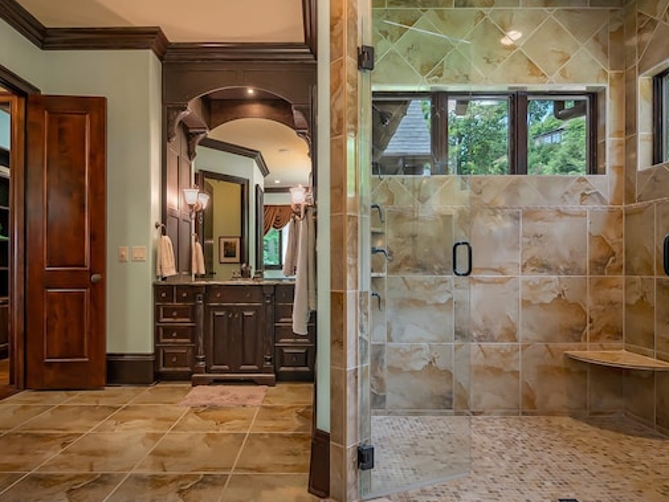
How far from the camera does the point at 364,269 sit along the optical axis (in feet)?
5.46

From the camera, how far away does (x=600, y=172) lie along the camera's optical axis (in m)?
2.61

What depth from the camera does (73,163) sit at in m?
3.17

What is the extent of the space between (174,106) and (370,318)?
2936mm

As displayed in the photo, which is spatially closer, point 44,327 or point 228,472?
point 228,472

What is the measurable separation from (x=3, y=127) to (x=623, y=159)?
5929 millimetres

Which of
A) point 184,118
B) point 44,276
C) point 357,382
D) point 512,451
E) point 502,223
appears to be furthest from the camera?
point 184,118

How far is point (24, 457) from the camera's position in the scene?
198 centimetres

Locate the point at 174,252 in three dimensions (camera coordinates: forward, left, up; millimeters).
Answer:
(3647, 1516, -22)

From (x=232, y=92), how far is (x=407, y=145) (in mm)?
2179

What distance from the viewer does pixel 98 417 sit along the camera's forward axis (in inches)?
98.9

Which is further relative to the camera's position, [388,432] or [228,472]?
[388,432]

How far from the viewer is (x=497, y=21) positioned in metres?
2.66

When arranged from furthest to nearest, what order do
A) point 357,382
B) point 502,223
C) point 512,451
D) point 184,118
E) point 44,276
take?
point 184,118
point 44,276
point 502,223
point 512,451
point 357,382

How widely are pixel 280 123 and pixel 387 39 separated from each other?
210 centimetres

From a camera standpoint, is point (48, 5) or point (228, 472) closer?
point (228, 472)

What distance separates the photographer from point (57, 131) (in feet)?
10.4

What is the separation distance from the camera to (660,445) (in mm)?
2039

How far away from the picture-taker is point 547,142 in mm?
2739

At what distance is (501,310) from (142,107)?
10.9 ft

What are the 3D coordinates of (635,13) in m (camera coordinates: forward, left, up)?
(2.53, -2.01, 1.57)

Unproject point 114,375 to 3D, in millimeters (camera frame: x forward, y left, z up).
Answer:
(3218, 1854, -1060)

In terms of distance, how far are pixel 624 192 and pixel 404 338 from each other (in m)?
1.81
